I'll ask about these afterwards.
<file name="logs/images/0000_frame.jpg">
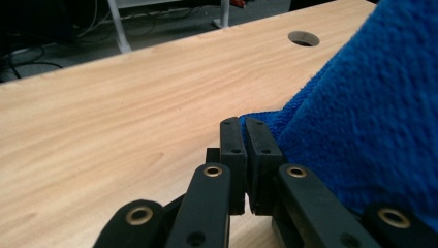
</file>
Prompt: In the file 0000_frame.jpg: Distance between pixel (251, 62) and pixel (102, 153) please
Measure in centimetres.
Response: My estimate is 21.0 centimetres.

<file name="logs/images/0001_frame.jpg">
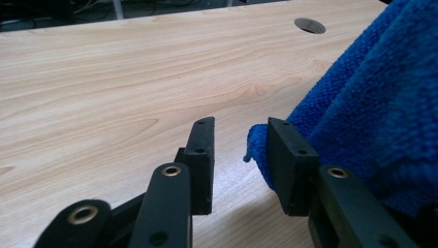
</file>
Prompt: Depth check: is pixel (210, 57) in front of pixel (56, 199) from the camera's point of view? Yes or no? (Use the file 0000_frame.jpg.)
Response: No

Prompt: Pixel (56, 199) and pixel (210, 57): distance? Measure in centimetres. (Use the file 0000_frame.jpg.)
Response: That's roughly 23.0 centimetres.

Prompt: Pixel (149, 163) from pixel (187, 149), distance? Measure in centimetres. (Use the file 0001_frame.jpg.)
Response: About 9.3 centimetres.

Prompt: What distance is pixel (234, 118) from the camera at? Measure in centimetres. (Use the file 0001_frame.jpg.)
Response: Roughly 19.9 centimetres from the viewpoint.

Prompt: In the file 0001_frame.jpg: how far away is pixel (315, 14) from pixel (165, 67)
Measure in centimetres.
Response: I get 29.2 centimetres.

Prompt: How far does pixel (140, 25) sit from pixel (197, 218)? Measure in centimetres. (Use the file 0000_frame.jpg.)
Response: Just about 190.3 centimetres.

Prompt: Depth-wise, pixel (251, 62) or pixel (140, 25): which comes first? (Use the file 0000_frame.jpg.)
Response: That would be pixel (251, 62).

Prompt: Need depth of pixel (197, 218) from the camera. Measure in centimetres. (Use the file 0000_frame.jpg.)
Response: Looks like 5.2 centimetres.

